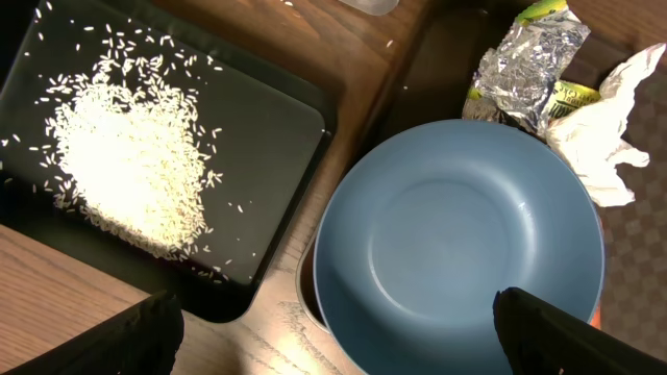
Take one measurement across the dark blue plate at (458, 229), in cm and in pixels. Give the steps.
Real size ≈ 19.8 cm
Edges: (315, 247), (603, 247)
Apparent size = 603 − 315 = 288 px
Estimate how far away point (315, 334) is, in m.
0.29
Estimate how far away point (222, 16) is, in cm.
26.9
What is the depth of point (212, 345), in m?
0.29
